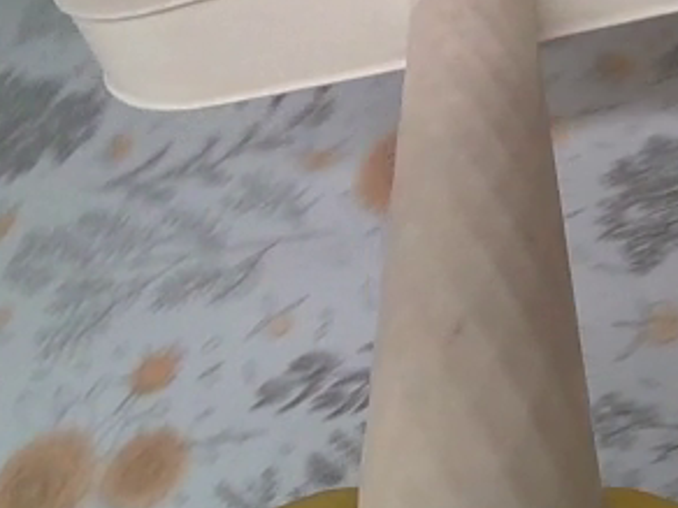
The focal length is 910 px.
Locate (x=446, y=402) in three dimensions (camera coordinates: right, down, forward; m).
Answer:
(0.010, 0.013, 0.083)

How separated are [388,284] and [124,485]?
0.242m

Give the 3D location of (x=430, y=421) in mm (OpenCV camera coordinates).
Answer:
(8, 15, 82)

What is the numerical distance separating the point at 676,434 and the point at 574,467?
7.33 inches

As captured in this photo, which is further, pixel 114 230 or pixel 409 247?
pixel 114 230

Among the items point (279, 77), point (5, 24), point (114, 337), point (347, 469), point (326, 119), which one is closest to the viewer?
point (279, 77)

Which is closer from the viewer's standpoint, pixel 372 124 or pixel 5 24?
pixel 372 124

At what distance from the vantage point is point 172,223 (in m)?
0.387

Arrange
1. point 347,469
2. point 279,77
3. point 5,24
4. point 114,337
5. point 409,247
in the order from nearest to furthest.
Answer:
point 409,247 → point 279,77 → point 347,469 → point 114,337 → point 5,24

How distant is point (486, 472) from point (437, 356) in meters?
0.013

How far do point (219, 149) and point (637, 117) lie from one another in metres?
0.181

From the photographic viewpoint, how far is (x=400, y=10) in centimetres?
14.9

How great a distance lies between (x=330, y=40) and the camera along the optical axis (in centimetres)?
15.6

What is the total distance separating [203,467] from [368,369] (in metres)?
0.062

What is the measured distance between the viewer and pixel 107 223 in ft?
1.325

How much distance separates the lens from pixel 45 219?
423mm

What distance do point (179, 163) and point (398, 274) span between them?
12.65 inches

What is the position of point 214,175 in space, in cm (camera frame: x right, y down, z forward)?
(-5.1, -3.4, 39.4)

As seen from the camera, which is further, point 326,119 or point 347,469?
point 326,119

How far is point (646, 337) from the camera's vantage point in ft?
0.879

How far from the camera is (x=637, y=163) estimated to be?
1.004 ft

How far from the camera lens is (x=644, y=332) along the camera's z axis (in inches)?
10.60

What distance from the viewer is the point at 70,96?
1.562 ft
